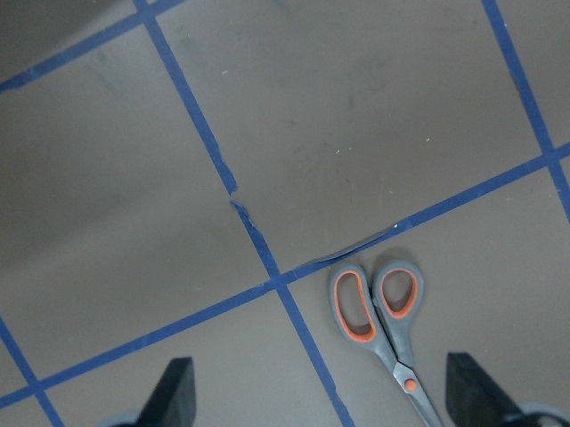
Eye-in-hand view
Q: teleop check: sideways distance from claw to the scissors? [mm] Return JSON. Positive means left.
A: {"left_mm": -69}
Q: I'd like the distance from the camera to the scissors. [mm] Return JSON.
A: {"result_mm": 345}
